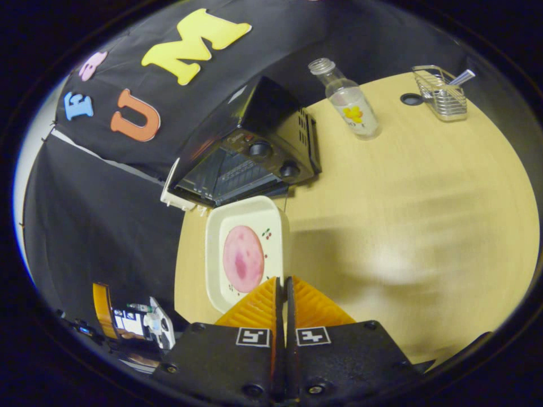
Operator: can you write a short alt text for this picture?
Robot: a fisheye view of a gripper over a pale wooden table with a toaster oven, a bottle and a cream tray holding something pink.
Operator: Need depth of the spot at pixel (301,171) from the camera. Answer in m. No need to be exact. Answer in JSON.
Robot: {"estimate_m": 0.32}
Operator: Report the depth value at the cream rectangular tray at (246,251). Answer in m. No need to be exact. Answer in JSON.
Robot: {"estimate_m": 0.19}
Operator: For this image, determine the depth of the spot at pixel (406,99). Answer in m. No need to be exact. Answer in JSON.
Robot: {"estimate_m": 0.26}
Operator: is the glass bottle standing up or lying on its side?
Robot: it looks like it's standing upright on the table.
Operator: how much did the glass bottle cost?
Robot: can't tell from the photo
